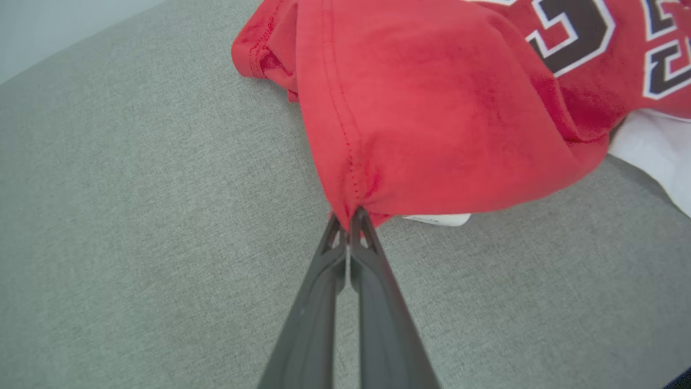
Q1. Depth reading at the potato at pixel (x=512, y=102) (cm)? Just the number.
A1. Not in the image

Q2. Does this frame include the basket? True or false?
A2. False

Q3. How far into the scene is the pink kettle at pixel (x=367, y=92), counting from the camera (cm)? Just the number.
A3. No pink kettle visible

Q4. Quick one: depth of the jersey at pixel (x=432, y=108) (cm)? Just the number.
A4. 12

